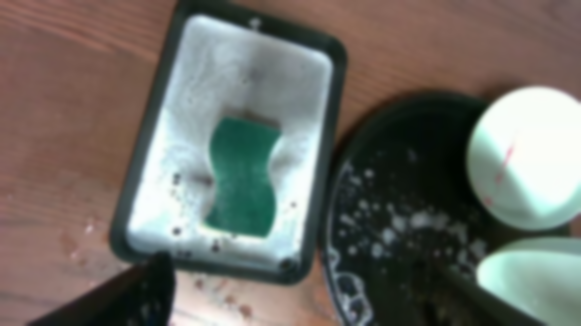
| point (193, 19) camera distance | 31.6 cm. |
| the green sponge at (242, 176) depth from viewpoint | 29.0 cm. |
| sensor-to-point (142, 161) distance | 28.7 cm. |
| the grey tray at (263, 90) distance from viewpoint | 33.1 cm. |
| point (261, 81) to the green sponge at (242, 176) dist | 11.4 cm. |
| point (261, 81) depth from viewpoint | 33.2 cm. |
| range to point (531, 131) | 39.4 cm. |
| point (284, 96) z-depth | 33.7 cm. |
